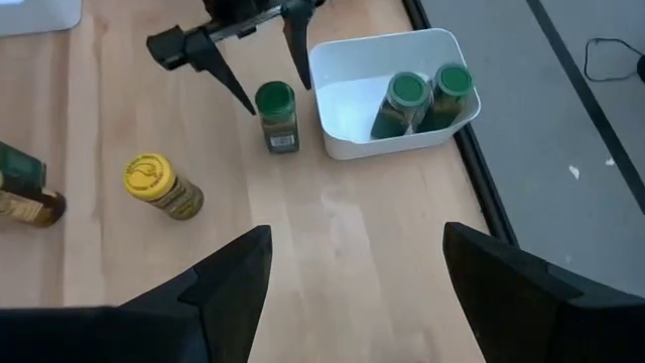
Query: What's the depth of pixel (559, 216) in this frame in inches? Answer in JSON.
Result: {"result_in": 51.3}
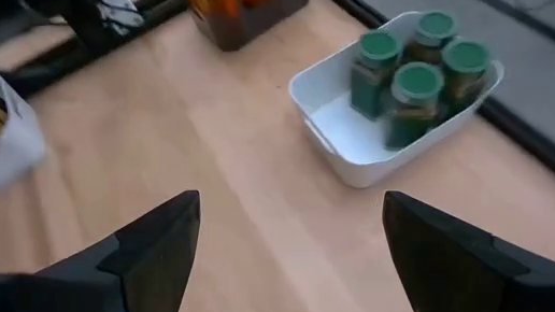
Query: What's the depth of pixel (181, 168) in this frame in inches? Answer in JSON.
Result: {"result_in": 18.2}
